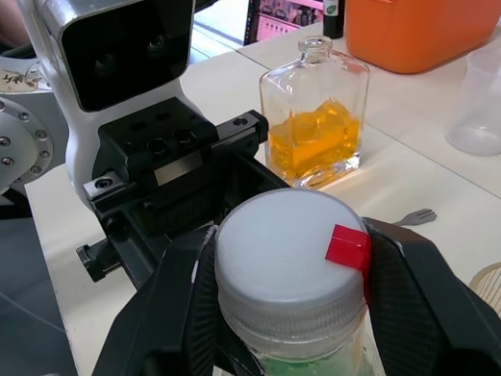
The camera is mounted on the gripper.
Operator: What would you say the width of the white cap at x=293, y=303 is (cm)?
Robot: 3.2
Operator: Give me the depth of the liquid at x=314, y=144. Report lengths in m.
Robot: 0.366
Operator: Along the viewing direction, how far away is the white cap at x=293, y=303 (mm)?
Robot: 76
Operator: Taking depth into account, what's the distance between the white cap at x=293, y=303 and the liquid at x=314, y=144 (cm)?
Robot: 30.5
